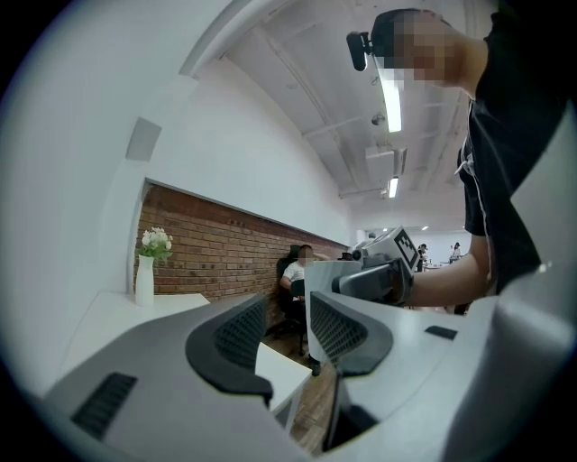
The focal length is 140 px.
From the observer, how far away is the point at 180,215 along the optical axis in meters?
0.79

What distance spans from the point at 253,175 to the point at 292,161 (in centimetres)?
77.5

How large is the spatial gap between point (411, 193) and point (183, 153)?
18.666 feet

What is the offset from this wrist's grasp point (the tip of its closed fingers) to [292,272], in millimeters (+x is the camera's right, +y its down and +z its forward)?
(37, 432, 1367)

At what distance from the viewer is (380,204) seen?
4178mm

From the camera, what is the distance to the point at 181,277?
2.538 feet

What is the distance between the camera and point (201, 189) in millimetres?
802

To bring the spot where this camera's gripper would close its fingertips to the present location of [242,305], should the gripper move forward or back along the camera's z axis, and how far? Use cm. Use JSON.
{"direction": "back", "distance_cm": 2.2}

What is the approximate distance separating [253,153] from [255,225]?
0.70 m

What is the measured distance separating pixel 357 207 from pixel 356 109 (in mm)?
3567

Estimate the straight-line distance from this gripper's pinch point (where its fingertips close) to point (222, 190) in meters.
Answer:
1.02

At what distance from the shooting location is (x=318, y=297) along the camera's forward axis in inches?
3.94

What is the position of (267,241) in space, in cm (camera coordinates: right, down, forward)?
(-23.5, 13.2, 149.2)

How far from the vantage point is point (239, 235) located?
3.921ft

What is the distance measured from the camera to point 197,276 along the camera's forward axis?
86.9 centimetres

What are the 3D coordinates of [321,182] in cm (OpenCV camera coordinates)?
(63.5, -90.5, 251.7)

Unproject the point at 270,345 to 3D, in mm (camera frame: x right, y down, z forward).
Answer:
(-189, 1243, 1199)

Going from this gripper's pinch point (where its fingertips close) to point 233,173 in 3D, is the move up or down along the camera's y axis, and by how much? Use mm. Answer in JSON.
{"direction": "up", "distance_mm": 503}

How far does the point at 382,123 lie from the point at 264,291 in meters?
2.60

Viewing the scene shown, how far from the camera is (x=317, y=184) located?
2.36m

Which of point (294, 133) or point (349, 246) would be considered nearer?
point (294, 133)

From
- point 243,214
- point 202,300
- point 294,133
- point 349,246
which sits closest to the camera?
point 202,300

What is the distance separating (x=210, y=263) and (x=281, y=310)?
3.683ft

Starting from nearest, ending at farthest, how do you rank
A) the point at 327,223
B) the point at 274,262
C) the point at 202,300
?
the point at 202,300 < the point at 274,262 < the point at 327,223

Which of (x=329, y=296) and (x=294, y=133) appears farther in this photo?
(x=294, y=133)

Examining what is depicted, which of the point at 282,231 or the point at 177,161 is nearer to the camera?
the point at 177,161

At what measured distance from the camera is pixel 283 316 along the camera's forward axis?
64.87 inches
